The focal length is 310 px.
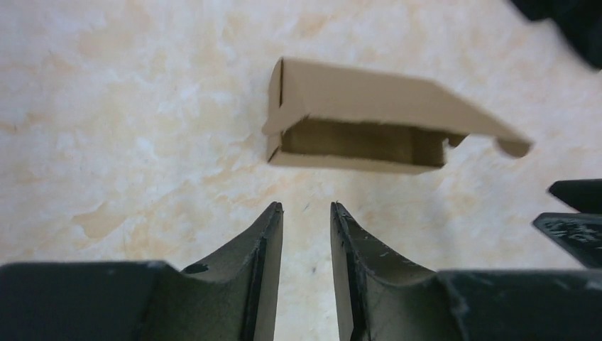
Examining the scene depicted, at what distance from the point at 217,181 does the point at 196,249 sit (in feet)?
0.22

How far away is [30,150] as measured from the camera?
264 millimetres

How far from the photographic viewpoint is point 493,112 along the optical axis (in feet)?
1.39

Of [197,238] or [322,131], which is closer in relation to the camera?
[197,238]

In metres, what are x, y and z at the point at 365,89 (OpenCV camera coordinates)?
(0.051, -0.069, 0.262)

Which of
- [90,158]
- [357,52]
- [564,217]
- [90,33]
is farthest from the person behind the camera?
[357,52]

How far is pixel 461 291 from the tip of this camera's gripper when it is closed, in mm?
119

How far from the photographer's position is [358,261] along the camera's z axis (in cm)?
8.0

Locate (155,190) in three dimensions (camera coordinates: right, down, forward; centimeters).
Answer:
(-14.0, 1.9, 28.3)

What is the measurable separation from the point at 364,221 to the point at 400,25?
275mm

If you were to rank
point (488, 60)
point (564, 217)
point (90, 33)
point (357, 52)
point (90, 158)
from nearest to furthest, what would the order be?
point (564, 217) < point (90, 158) < point (90, 33) < point (357, 52) < point (488, 60)

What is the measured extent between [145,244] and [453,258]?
0.32 metres

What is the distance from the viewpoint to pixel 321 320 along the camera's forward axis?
296mm

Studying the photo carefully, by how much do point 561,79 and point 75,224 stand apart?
2.206ft

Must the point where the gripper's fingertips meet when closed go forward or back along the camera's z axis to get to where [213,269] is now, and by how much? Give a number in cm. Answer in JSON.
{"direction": "back", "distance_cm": 7.7}

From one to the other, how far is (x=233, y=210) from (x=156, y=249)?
0.247 feet

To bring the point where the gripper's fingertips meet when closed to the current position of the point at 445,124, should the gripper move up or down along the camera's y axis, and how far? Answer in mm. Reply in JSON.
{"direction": "up", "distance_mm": 51}

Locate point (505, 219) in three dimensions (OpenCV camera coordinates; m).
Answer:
(0.253, 0.062, 0.385)

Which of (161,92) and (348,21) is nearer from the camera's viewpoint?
(161,92)

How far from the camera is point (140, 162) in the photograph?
286 millimetres

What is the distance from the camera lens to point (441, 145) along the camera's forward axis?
1.041 feet

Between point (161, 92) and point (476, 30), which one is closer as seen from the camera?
point (161, 92)

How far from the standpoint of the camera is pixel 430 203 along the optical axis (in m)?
0.36

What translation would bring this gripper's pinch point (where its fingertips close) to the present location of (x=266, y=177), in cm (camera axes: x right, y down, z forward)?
(-4.0, -1.2, 16.6)

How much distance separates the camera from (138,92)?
0.30m

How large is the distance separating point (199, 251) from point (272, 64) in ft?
0.70

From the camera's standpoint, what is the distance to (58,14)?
29.8 centimetres
